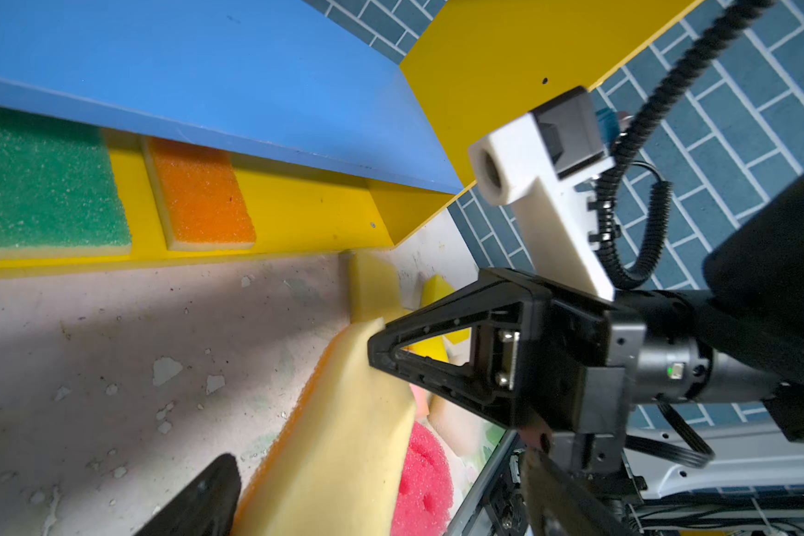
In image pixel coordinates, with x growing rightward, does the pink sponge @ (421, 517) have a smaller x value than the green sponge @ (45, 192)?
No
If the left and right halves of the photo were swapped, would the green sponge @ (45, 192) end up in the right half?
Yes
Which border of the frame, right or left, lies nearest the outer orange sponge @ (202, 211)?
Left
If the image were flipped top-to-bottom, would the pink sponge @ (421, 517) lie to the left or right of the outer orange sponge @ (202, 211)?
Right
